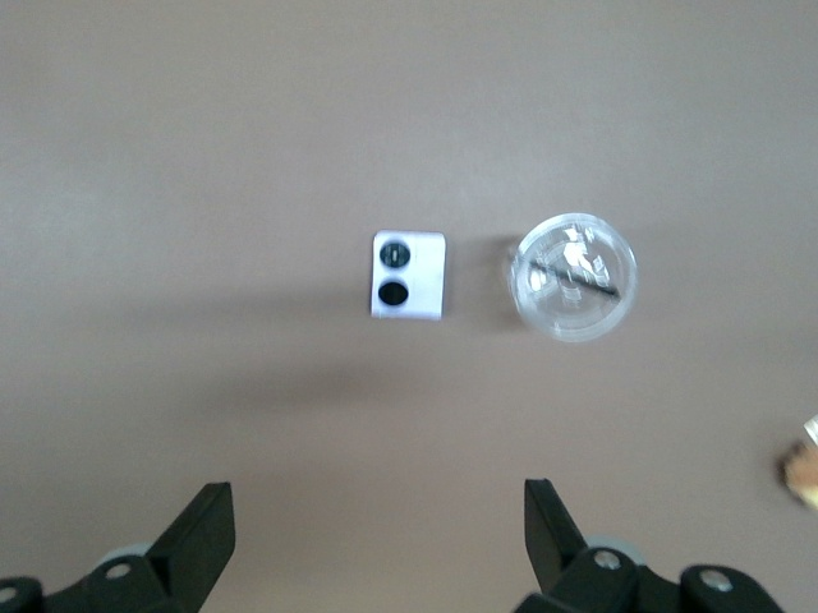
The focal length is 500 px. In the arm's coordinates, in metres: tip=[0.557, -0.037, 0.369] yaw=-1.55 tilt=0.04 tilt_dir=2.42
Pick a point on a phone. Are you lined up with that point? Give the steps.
Phone: pixel (409, 276)
Where the gripper would land: (406, 315)
Error right in the image ≈ 0.003 m
Error up in the image ≈ 0.042 m
Image right, in the arm's axes = (cos(yaw), sin(yaw)) = (cos(-1.55), sin(-1.55)) = (0.021, -1.000)
Image up, in the arm's axes = (-sin(yaw), cos(yaw)) = (1.000, 0.021)
Move = error right × image right + error up × image up = 0.003 × (0.021, -1.000) + 0.042 × (1.000, 0.021) = (0.042, -0.002) m
Goal = tip + move = (0.557, -0.037) + (0.042, -0.002) = (0.599, -0.039) m
Distance to move = √(0.042² + (-0.002)²) = 0.042 m
Lined up (within 0.02 m)? 0.042 ≥ 0.02, so no
